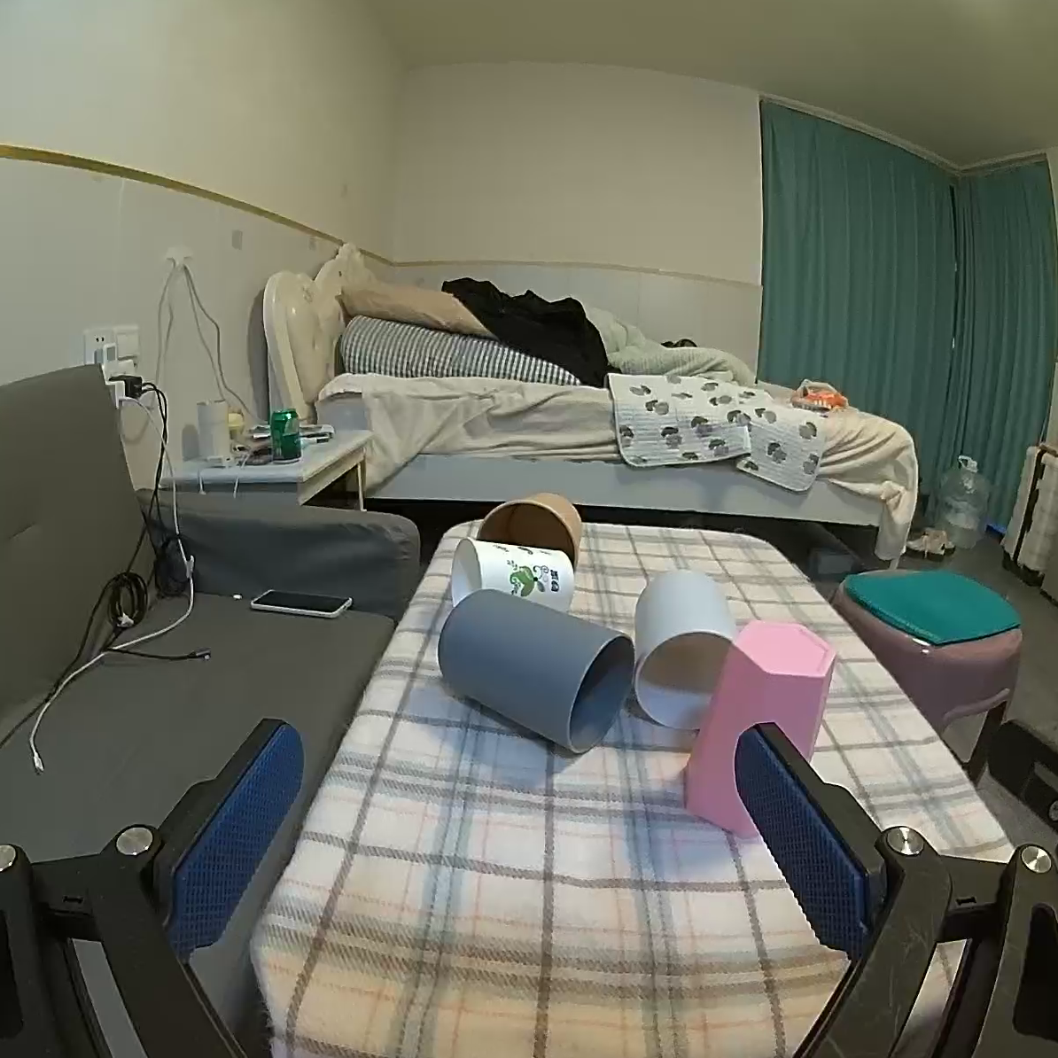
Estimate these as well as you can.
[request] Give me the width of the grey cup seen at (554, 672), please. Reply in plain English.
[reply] Around 6.6 cm, I'd say.
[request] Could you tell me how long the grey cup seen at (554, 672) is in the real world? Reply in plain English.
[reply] 11.8 cm.
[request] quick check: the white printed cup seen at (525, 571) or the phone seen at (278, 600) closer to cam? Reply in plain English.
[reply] The closer one is the white printed cup.
